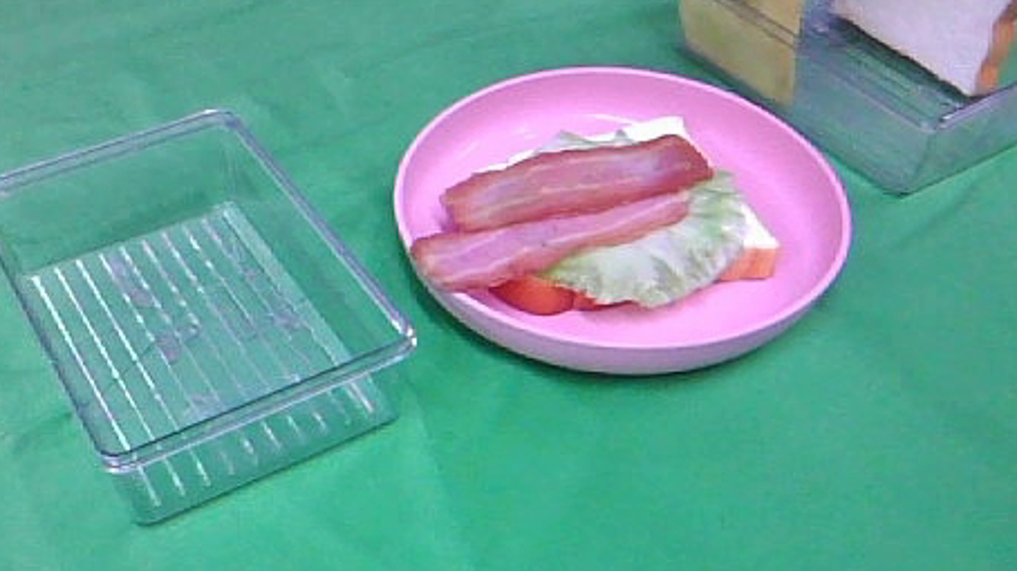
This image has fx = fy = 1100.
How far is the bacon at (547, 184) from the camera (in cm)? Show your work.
Actual size ≈ 12.7 cm
Edge pixels: (442, 202), (705, 159)
Size in pixels = √((705 - 442)² + (202 - 159)²) = 266 px
Depth = focal length × actual size / size in pixels = 1100 × 12.7 / 266 = 52.5 cm
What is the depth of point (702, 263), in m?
0.502
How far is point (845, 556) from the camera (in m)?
0.424
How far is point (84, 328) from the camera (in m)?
0.513
